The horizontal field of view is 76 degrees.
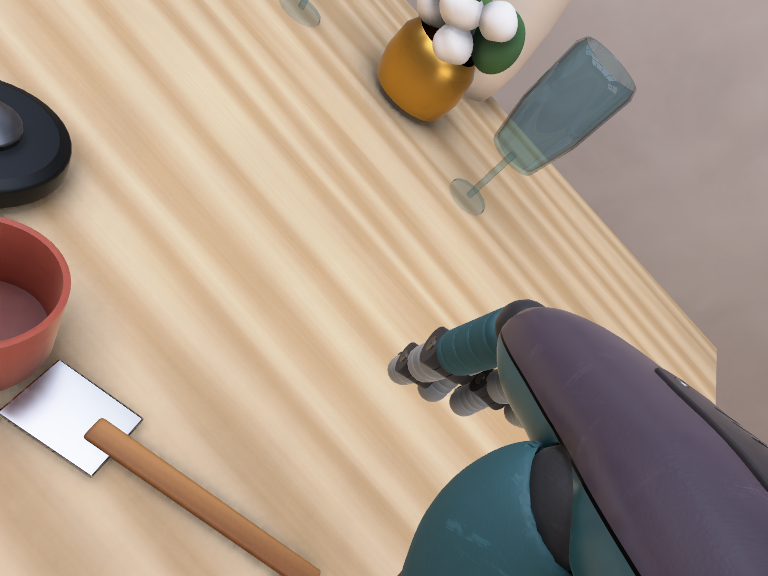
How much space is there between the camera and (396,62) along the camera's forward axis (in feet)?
1.857

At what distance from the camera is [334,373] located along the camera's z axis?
0.361 meters

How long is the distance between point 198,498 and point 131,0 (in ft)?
1.395

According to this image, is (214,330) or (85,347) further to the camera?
(214,330)

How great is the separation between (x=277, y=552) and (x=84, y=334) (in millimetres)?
164

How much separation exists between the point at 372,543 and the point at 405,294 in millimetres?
207

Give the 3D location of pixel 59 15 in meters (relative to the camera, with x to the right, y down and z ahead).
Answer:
(-0.253, -0.212, 0.383)

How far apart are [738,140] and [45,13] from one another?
1.926m

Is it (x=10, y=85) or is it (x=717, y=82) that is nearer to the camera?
(x=10, y=85)

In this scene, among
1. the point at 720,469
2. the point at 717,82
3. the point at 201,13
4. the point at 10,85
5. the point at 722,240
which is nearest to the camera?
the point at 720,469

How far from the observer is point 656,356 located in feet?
2.178

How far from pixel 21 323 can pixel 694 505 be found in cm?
29.9

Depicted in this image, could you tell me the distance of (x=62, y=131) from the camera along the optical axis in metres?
0.310

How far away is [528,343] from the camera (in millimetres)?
118

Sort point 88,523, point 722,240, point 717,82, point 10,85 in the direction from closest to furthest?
point 88,523 < point 10,85 < point 717,82 < point 722,240

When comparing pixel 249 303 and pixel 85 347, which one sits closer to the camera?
pixel 85 347

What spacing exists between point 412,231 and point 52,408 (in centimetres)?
33.9

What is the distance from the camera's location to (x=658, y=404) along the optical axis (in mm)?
89

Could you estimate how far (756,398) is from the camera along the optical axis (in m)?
1.988

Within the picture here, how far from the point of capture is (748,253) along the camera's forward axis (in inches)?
69.58

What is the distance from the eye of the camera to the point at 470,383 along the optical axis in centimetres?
22.0

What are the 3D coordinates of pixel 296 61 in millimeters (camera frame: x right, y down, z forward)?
(-95, -246, 534)

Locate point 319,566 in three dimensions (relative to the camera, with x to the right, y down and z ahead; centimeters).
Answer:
(-3.8, 16.3, 28.9)
